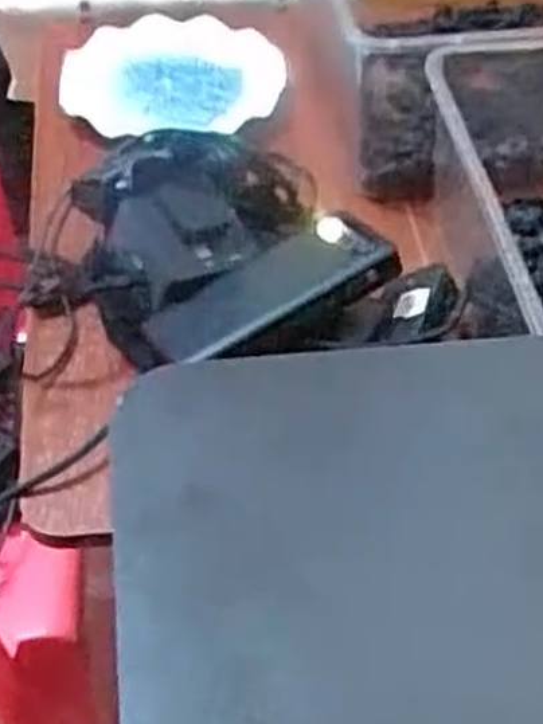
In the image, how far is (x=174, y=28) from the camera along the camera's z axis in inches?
37.29

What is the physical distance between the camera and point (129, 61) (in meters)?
0.94

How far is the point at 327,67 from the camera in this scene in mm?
935

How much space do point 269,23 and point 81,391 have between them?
514 millimetres

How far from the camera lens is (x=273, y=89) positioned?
0.89 m

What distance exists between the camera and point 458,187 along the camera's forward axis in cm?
78.7

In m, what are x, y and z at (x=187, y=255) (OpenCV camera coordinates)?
(-0.055, -0.068, 0.679)

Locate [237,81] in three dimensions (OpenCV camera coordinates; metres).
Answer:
(-0.029, -0.235, 0.890)

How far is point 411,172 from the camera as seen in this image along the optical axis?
82.4 centimetres

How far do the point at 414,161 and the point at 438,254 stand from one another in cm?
10.9

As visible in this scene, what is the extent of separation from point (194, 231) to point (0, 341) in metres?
0.39

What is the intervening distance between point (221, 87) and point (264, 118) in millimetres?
51

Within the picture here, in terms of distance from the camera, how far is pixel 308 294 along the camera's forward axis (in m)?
0.65

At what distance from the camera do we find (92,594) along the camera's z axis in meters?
1.06

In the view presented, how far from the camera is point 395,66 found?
36.56 inches

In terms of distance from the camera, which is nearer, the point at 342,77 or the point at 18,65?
the point at 342,77

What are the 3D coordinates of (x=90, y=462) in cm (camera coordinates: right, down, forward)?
(-10.8, 6.0, 62.3)

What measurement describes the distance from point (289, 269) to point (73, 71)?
1.224ft

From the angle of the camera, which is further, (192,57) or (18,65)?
(18,65)

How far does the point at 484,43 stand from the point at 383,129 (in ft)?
0.58
